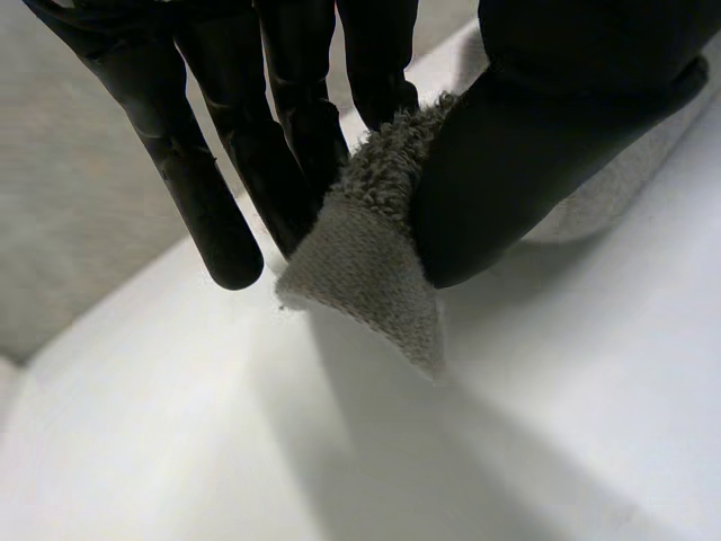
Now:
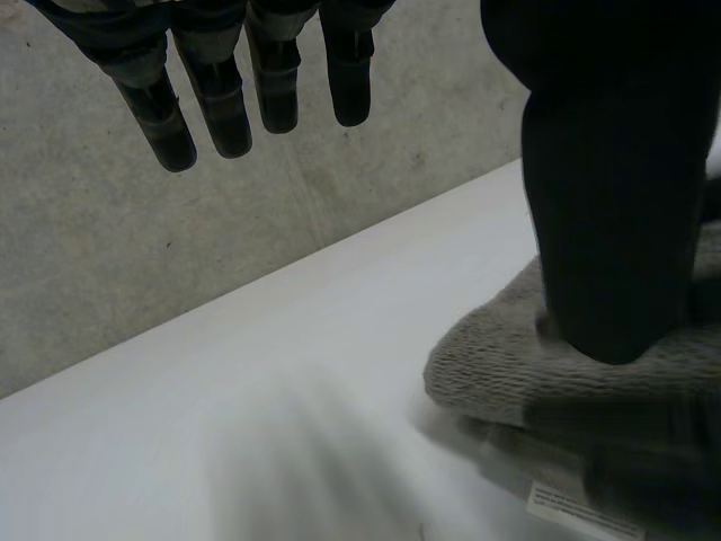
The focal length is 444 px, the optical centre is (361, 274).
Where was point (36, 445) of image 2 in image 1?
[127, 337]
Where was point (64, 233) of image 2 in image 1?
[80, 157]
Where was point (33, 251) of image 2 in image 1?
[56, 181]
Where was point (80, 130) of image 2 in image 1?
[61, 44]
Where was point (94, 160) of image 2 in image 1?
[85, 75]
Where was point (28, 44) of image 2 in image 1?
out of view
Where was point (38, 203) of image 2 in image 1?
[46, 130]
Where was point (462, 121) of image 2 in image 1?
out of view
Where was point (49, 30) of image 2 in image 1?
out of view
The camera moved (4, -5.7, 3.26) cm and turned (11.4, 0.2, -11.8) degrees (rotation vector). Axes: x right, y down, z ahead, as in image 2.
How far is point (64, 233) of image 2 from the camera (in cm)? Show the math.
Same point in image 1: (80, 157)
Lens distortion: small
With the camera's turn undone = (80, 157) rotated by (-11.4, -0.2, 11.8) degrees = (110, 195)
Disparity in x = 110 - 64 = 46 px
Pixels from centre = 110 - 361 = -251 px
Depth = (focal length * move right - pixels from centre * move ahead) / disparity = (444 * 4 - (-251) * 3.26) / 46 = (1776 - (-818.26)) / 46 = 2594.26 / 46 = 56.4 cm
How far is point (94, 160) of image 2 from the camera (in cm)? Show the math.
Same point in image 1: (85, 75)
Lens distortion: small
With the camera's turn undone = (85, 75) rotated by (-11.4, -0.2, 11.8) degrees = (138, 126)
Disparity in x = 138 - 94 = 44 px
Pixels from centre = 138 - 361 = -223 px
Depth = (focal length * move right - pixels from centre * move ahead) / disparity = (444 * 4 - (-223) * 3.26) / 44 = (1776 - (-726.98)) / 44 = 2502.98 / 44 = 56.9 cm
